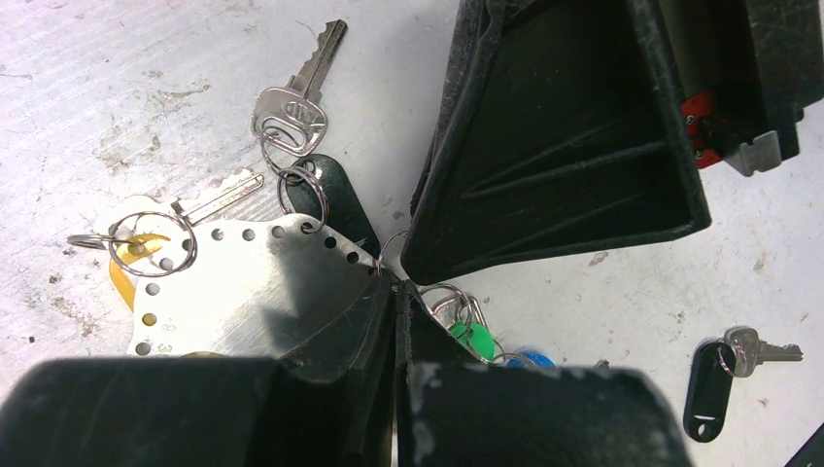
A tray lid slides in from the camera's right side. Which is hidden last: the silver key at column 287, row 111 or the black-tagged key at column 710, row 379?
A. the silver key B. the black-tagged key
A

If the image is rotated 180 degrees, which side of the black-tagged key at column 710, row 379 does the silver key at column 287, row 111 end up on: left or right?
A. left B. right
B

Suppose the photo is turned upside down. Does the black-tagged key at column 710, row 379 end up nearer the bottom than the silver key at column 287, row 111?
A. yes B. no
B

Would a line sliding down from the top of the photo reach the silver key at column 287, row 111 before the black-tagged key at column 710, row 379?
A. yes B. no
A

